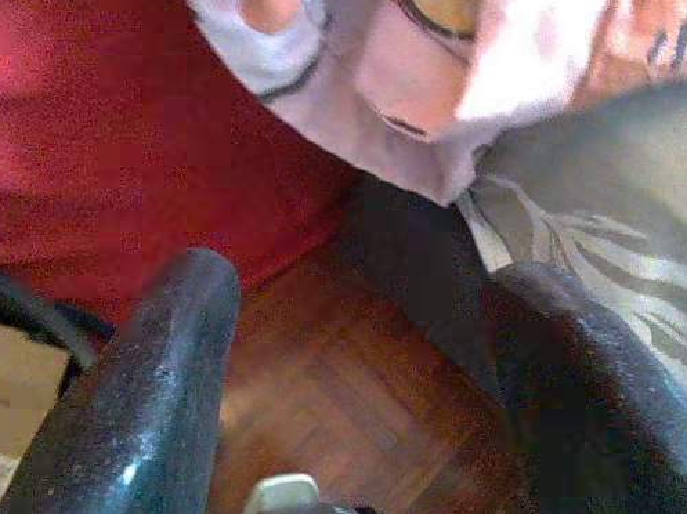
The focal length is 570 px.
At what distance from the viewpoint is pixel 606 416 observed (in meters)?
0.066

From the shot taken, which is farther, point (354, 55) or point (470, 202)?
point (470, 202)

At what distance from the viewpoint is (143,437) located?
58 millimetres

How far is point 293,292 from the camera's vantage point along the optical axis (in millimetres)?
629

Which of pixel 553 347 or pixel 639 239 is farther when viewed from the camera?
pixel 639 239

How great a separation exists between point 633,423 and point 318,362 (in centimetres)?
56.2

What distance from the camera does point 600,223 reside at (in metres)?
0.314

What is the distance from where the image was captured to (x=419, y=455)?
23.49 inches

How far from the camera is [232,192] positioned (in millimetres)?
422

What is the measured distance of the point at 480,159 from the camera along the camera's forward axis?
369 millimetres

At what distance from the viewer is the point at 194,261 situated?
0.094 m

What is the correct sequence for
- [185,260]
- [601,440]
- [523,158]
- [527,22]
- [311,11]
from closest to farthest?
1. [601,440]
2. [185,260]
3. [527,22]
4. [311,11]
5. [523,158]

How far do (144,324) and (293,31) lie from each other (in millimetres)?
225

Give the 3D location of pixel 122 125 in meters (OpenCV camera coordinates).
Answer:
(-0.126, -0.075, 0.310)

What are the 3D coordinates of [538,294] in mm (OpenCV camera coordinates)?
(30, 6, 87)

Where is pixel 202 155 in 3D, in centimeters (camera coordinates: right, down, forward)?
(-9.5, -6.8, 36.7)

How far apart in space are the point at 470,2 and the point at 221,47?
0.113 metres

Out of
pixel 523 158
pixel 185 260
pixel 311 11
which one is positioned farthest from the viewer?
pixel 523 158

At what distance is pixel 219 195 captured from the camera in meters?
0.415

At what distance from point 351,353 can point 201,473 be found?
1.813 feet

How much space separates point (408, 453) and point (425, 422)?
0.038m

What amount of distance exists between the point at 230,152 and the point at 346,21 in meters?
0.135
